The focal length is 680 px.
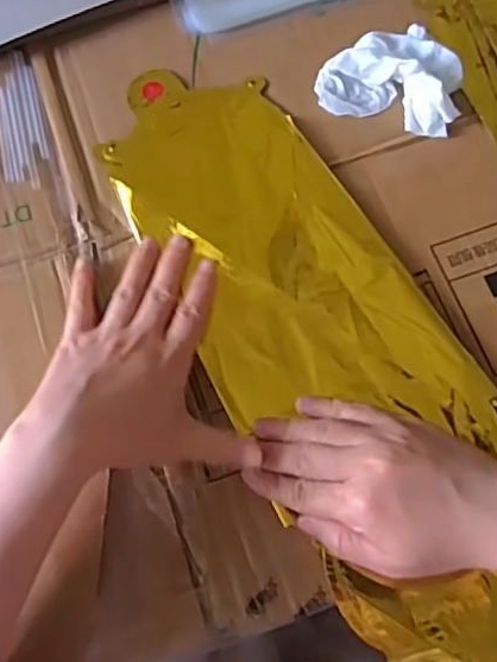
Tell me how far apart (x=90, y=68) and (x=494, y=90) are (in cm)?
29.1

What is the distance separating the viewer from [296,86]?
1.558 ft

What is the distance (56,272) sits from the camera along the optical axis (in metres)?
0.437

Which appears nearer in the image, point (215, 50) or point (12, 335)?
point (12, 335)

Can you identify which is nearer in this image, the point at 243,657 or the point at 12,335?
the point at 12,335

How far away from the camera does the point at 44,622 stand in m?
0.374

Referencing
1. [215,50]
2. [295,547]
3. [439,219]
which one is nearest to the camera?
[295,547]

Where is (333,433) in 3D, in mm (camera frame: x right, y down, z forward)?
(46, 54, 382)

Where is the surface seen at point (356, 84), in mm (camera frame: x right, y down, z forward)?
(76, -175, 470)

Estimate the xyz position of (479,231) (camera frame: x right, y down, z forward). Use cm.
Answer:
(15.0, -6.6, 44.3)

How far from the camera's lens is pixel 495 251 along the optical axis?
44.0 cm

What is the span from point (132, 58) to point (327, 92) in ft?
0.480

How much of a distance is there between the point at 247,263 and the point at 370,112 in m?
0.143

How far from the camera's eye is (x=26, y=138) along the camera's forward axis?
18.34 inches

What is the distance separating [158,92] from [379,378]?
254mm

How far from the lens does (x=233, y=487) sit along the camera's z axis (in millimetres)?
402

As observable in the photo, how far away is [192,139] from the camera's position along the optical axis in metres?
0.466

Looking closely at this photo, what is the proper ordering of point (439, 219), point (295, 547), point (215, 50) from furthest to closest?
point (215, 50)
point (439, 219)
point (295, 547)

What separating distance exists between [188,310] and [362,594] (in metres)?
0.185

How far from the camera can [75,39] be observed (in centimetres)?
49.2

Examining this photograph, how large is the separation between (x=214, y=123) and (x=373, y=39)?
5.09 inches

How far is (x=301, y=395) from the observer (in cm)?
41.4
